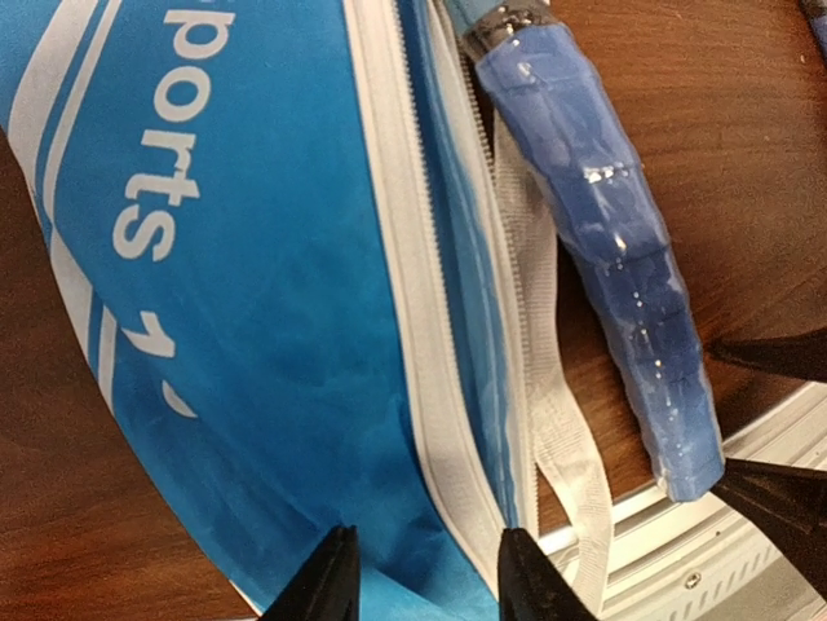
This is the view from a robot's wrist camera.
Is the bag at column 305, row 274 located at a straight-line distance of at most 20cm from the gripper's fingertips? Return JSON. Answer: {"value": true}
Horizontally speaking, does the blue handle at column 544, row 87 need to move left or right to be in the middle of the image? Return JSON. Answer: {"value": "left"}
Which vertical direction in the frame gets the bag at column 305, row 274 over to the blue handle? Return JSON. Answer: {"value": "up"}
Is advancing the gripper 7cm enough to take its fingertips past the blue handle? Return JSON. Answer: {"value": true}
